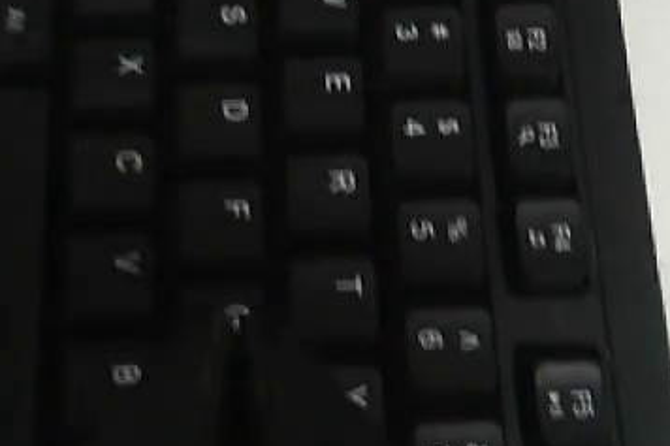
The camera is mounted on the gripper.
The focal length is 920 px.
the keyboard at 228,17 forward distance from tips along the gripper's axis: 68 mm
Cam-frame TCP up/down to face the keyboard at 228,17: up
